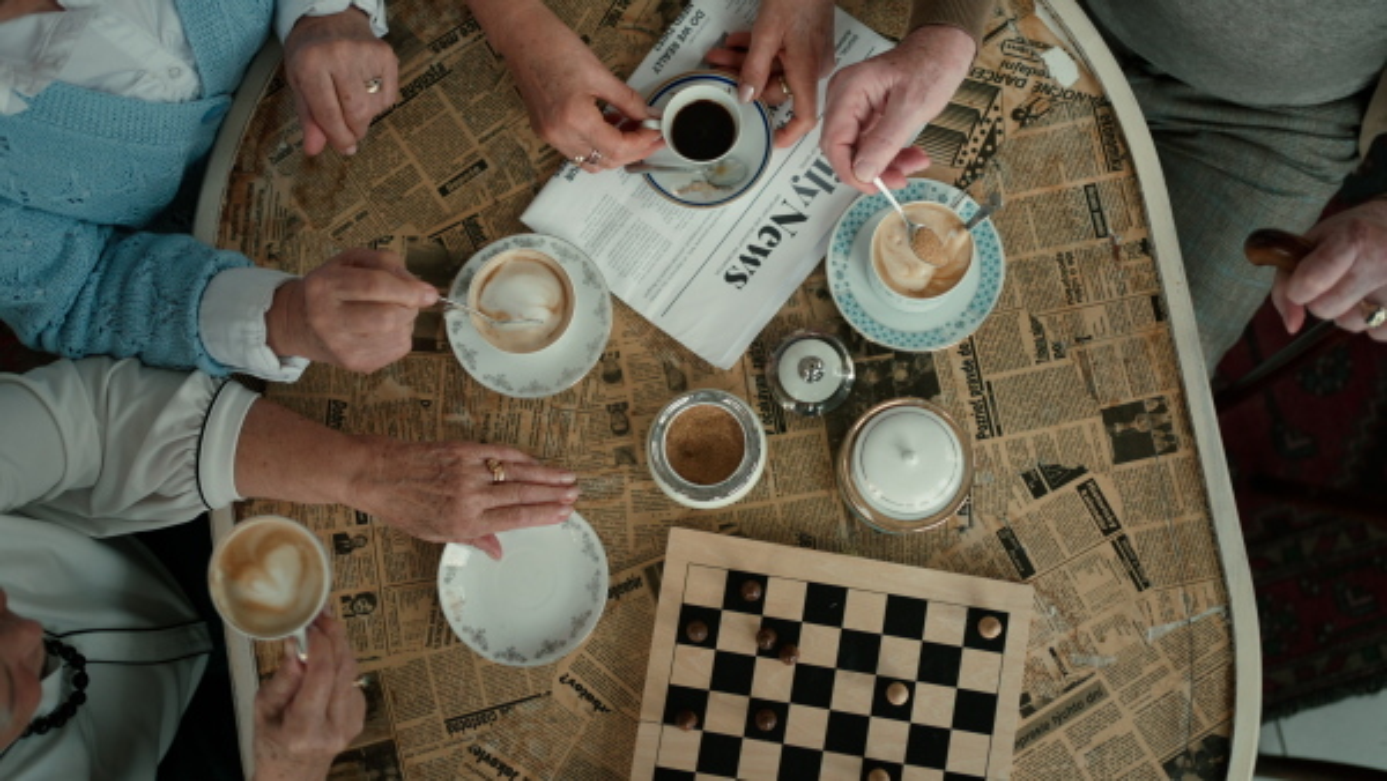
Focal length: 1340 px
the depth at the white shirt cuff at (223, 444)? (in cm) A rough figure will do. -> 109 centimeters
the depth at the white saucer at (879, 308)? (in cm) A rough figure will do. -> 112 centimeters
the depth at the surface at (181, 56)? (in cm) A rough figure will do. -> 112 centimeters
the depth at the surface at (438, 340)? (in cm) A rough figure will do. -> 114 centimeters
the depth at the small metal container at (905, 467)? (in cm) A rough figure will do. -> 108 centimeters
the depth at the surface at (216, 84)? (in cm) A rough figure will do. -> 115 centimeters
